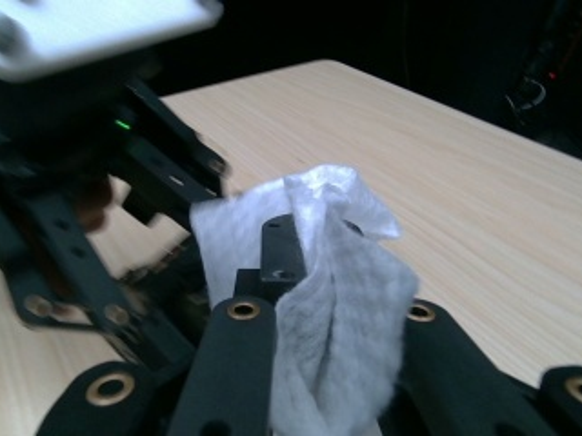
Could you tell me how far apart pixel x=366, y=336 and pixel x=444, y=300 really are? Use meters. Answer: 0.23 m
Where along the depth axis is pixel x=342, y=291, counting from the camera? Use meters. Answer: 0.08 m
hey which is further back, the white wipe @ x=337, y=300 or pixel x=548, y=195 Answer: pixel x=548, y=195
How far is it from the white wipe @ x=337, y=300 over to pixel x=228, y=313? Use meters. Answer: 0.02 m
